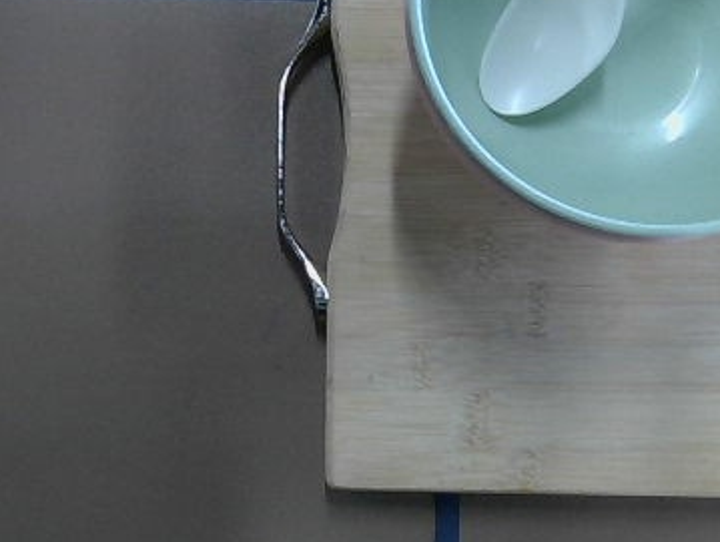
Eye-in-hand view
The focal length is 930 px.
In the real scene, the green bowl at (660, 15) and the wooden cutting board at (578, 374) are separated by 12.1 cm, point to point.
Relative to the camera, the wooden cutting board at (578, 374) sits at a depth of 32.0 cm.
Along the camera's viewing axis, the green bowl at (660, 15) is 30.6 cm out.
